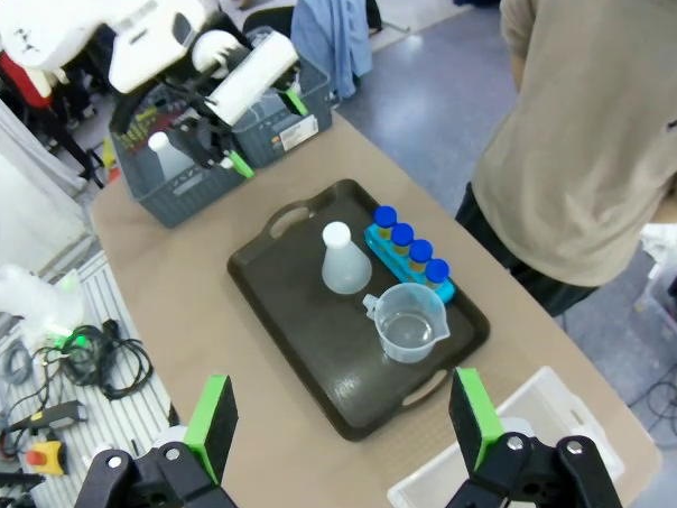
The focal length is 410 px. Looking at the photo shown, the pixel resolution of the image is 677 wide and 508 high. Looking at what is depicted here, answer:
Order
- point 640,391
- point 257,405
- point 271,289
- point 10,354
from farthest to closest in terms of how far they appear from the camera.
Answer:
point 640,391, point 10,354, point 271,289, point 257,405

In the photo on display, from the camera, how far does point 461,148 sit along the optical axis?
6.302ft

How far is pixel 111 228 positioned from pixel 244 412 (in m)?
0.530

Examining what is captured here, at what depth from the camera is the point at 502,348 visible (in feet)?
1.984

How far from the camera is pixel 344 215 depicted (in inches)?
29.54

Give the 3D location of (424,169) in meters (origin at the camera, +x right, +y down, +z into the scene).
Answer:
(0.408, -0.402, 1.890)

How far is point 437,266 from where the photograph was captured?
55.6cm

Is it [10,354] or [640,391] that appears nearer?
[10,354]

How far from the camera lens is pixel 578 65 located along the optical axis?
0.415 m

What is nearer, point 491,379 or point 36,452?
point 491,379

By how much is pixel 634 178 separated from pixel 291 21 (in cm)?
175.7

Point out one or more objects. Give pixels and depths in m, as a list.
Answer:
- white basket (546,407): 0.533 m

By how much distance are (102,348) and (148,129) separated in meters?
0.536

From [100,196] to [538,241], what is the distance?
3.181 ft

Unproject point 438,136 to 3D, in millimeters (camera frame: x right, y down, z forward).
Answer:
(508, -599, 1972)

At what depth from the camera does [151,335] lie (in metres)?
0.702

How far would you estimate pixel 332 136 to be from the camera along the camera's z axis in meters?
0.845

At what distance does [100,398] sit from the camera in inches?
31.41
